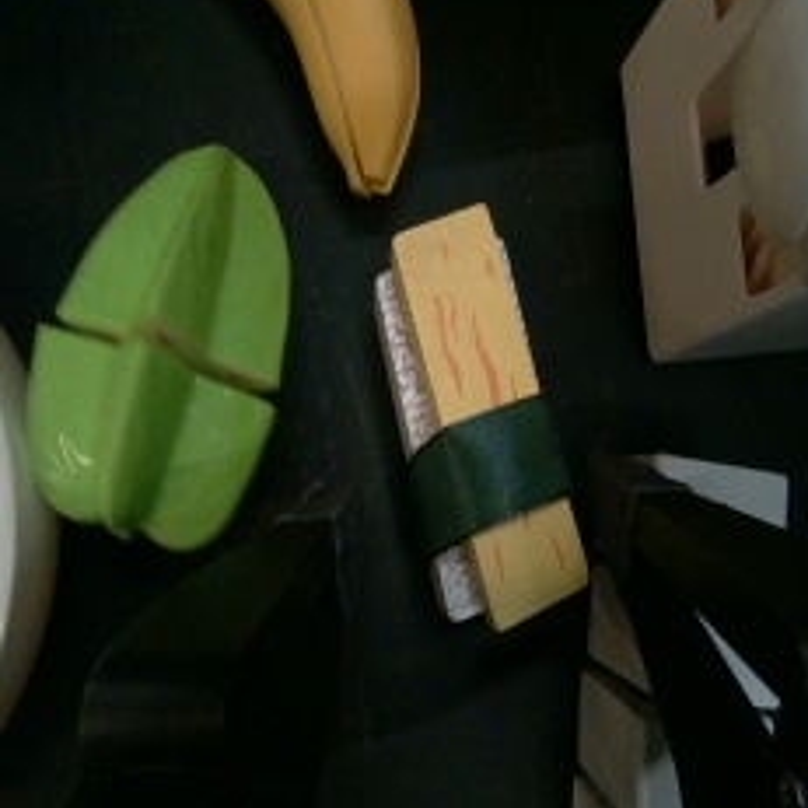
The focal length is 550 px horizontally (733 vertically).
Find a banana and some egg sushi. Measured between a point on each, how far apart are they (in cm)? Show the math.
Banana: at (351, 85), depth ≈ 13.0 cm
Egg sushi: at (473, 417), depth ≈ 12.7 cm
Offset in the image plane ≈ 6.6 cm
Depth offset = 13.0 - 12.7 = 0.3 cm
Straight-line distance = √(offset in the image plane² + depth offset²) = √(6.6² + 0.3²) = 6.6 cm
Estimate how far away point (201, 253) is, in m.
0.119
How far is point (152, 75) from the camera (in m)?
0.152
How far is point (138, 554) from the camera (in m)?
0.140
